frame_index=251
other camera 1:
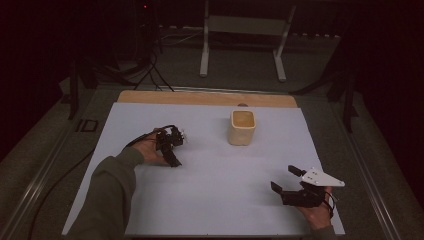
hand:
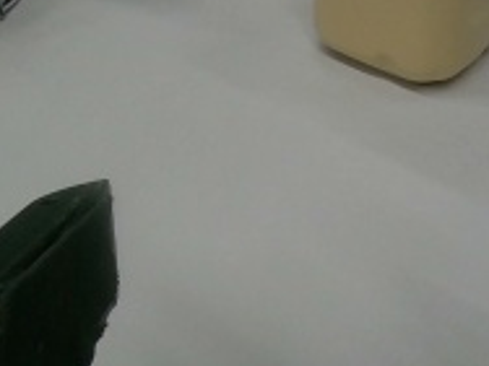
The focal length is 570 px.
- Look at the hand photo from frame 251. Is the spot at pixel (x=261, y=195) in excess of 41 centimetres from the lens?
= Nope.
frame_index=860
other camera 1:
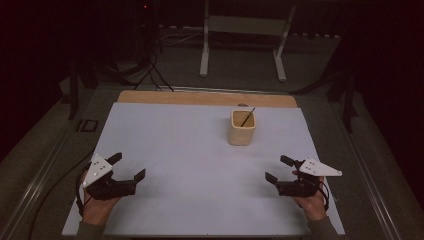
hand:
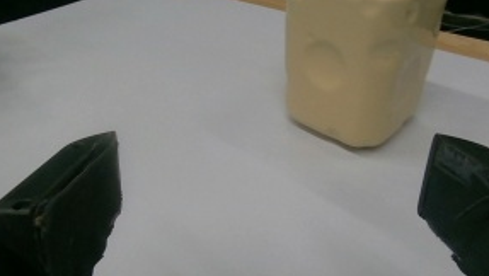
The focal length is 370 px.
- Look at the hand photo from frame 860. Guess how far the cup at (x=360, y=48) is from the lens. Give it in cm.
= 21.5
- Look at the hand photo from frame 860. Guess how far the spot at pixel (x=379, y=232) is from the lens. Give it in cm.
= 21.2
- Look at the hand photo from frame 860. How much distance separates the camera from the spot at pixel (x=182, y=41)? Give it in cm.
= 44.1
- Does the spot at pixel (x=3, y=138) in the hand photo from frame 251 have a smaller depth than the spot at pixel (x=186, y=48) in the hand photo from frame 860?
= Yep.
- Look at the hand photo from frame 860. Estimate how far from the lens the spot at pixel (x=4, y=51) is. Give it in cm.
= 45.3
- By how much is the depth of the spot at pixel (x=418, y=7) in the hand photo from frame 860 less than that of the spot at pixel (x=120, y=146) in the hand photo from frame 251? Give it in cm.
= 4.8
